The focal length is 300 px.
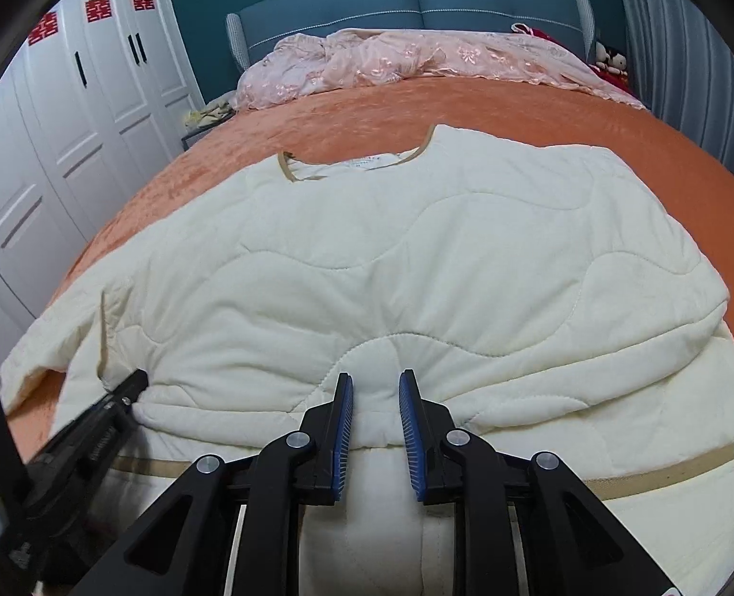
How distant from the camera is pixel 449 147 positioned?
0.775 feet

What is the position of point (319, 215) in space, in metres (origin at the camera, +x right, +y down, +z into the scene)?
(-0.029, -0.050, 0.174)

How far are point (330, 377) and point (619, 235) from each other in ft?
0.571

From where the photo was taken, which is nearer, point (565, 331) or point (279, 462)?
point (279, 462)

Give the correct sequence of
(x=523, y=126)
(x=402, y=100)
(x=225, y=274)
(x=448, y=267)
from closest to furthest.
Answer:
(x=448, y=267)
(x=225, y=274)
(x=523, y=126)
(x=402, y=100)

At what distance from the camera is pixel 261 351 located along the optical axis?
134mm

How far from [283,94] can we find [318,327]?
1124 millimetres

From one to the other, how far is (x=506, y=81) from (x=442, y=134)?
2.727ft

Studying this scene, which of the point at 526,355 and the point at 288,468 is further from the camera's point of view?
the point at 526,355

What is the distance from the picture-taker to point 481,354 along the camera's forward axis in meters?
0.114

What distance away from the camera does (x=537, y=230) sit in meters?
0.136

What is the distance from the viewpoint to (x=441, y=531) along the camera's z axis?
73 millimetres

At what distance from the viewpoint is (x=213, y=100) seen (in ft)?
4.179

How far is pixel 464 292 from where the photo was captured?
0.415 ft

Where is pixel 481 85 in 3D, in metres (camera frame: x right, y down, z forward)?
(0.321, -0.616, 0.642)

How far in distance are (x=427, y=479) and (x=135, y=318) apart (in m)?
0.220

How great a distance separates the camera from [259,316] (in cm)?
14.3
